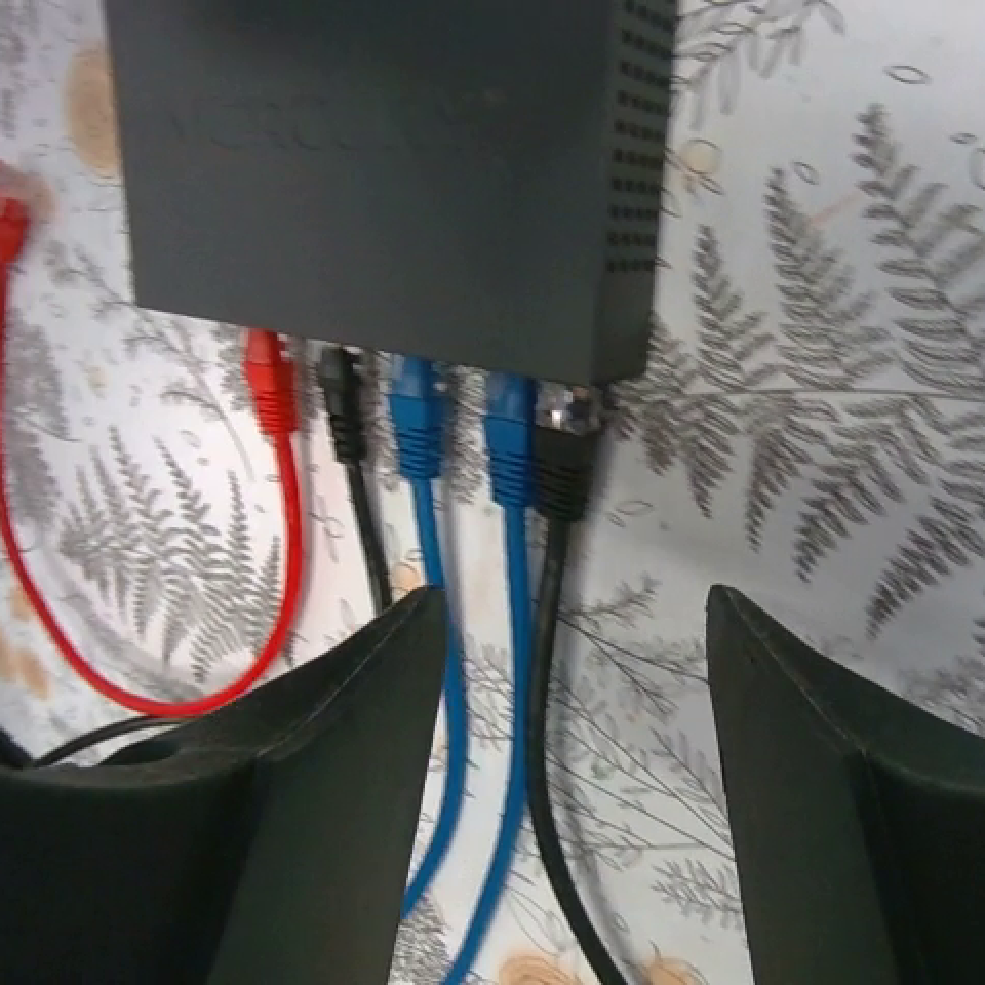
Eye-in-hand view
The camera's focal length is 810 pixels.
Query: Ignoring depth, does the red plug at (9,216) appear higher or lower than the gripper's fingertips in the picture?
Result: In the picture, the red plug at (9,216) appears higher than the gripper's fingertips.
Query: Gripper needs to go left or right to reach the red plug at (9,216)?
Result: Left!
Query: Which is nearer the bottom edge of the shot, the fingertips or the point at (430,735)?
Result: The point at (430,735) is nearer the bottom of the shot than the fingertips.
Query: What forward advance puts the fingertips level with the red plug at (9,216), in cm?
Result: 19.2 cm in the pointing direction.
